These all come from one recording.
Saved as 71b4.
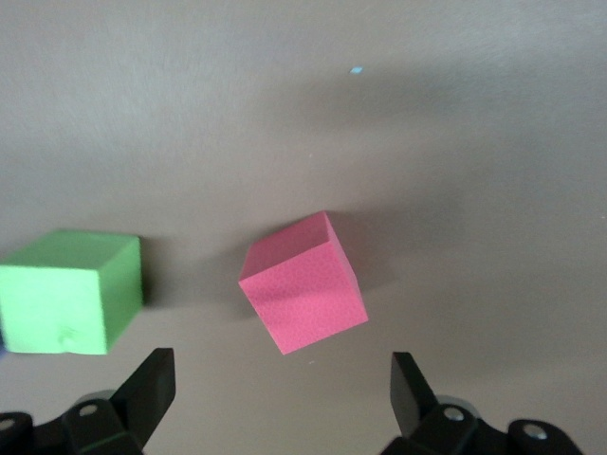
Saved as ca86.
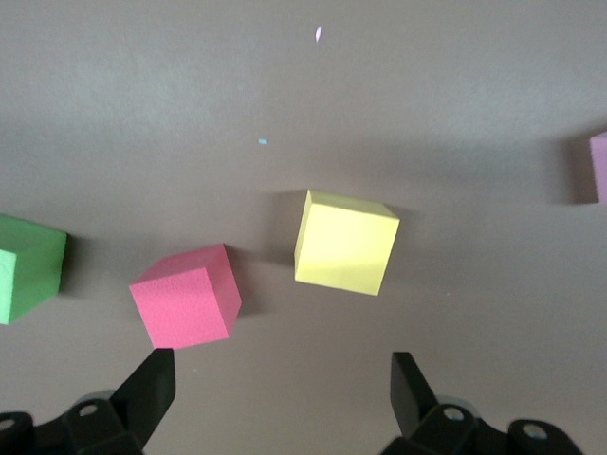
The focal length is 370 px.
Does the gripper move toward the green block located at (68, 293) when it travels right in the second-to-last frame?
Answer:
Nope.
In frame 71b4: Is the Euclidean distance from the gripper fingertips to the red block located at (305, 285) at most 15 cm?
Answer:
Yep.
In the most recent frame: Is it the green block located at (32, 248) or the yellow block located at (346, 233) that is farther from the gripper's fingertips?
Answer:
green block
